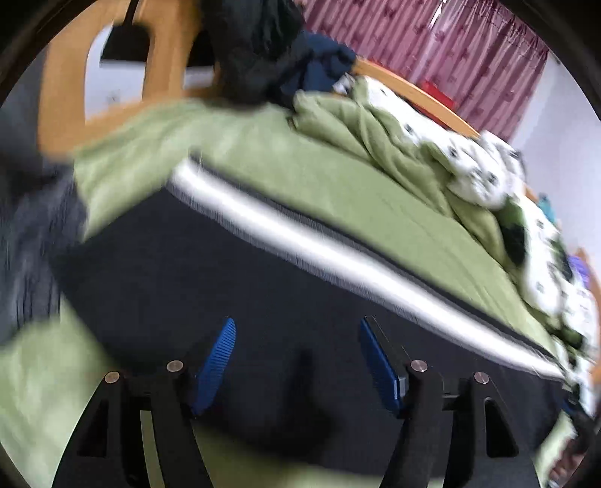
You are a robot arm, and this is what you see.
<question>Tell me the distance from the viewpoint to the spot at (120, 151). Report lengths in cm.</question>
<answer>22.3 centimetres.</answer>
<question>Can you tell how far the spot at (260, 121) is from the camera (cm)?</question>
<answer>43.9 centimetres or so.</answer>
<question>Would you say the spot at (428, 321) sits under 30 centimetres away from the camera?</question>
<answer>Yes.</answer>
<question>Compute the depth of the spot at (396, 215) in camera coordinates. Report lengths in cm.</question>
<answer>Somewhere near 35.1 centimetres.</answer>
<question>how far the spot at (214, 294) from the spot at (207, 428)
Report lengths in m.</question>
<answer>0.093 metres</answer>
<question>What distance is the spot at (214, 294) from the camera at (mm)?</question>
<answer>Approximately 159 millimetres.</answer>
